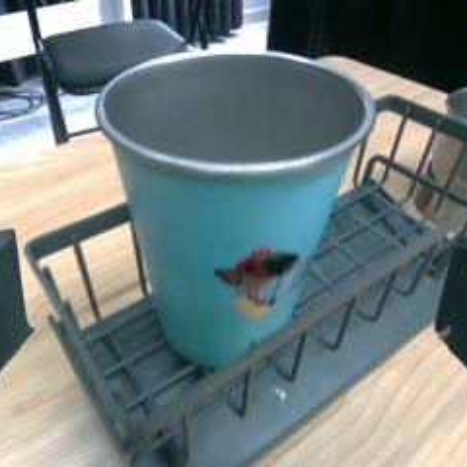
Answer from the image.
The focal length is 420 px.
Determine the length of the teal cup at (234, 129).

10.1 cm.

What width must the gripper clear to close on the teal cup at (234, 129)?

6.9 cm.

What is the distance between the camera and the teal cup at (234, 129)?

17.7 cm.

